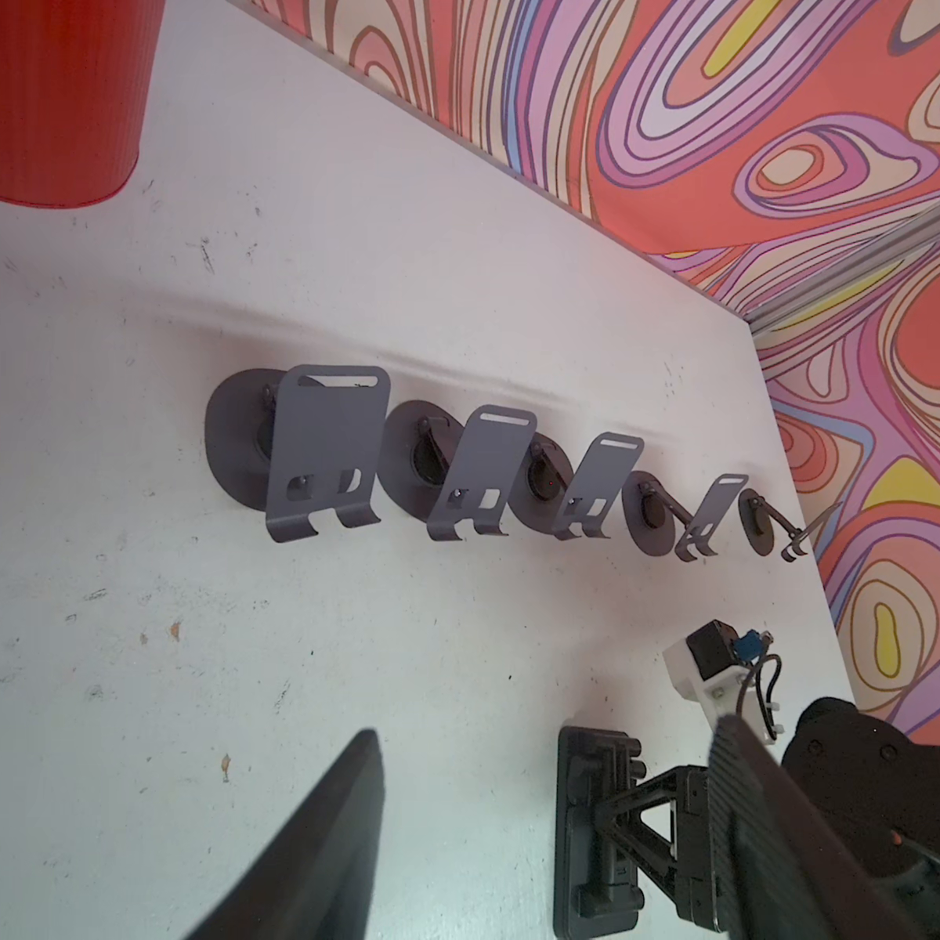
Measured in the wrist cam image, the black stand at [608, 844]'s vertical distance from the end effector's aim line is 283mm down.
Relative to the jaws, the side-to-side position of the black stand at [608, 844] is 52mm to the right.
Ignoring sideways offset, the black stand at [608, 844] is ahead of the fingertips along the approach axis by 143mm.
